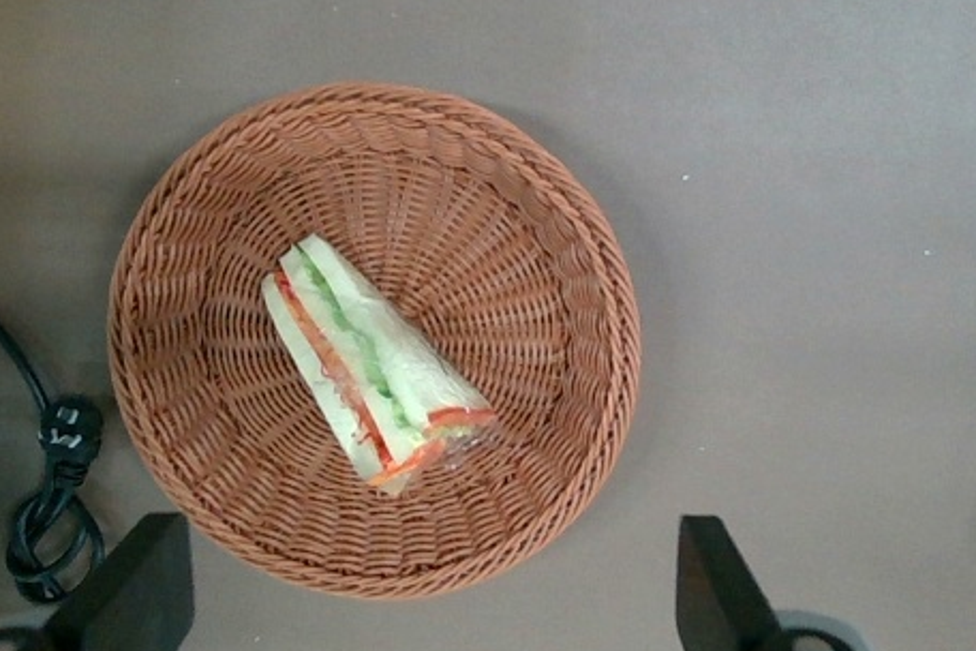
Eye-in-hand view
I'm curious how wide the basket near <546, 225> is. In cm, please. I'd put it at 28.9 centimeters.
what's the real distance the basket near <546, 225> to the sandwich near <373, 367>
In cm, please. Close to 12.5 centimeters.
Can you tell how far the sandwich near <373, 367> is from the camera? In cm, please. That's 41.1 centimeters.
How far off is the basket near <546, 225> from whoever took this picture? In cm, please. It's 46.3 centimeters away.
